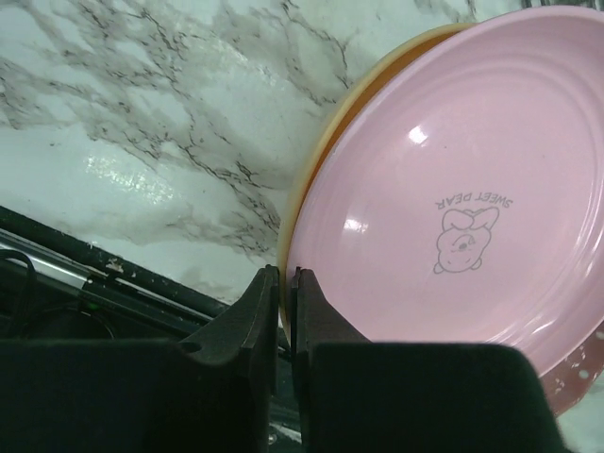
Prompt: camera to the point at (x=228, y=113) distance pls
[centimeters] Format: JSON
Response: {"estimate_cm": 25.8}

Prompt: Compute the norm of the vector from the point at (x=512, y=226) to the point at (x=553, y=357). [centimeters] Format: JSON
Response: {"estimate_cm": 8.7}

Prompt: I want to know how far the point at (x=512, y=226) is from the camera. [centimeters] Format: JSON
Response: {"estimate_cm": 18.9}

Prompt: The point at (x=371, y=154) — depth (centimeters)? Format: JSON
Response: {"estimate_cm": 14.9}

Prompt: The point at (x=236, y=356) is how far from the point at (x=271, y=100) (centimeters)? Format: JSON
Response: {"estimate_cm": 22.7}

